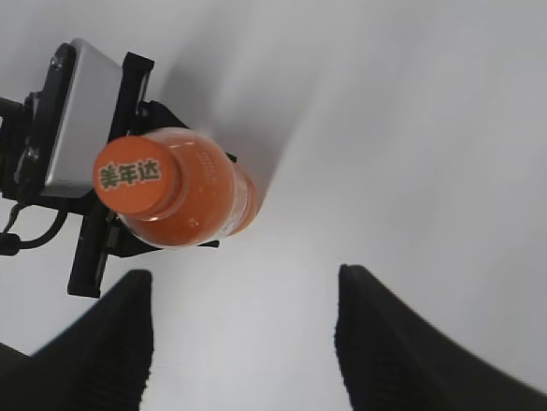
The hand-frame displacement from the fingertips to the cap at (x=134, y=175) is 4 cm to the left, 2 cm up and 6 cm forward.
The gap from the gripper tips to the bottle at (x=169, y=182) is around 6 cm.
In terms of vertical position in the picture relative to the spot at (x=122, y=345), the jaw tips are further up.
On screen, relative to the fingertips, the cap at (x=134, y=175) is higher.
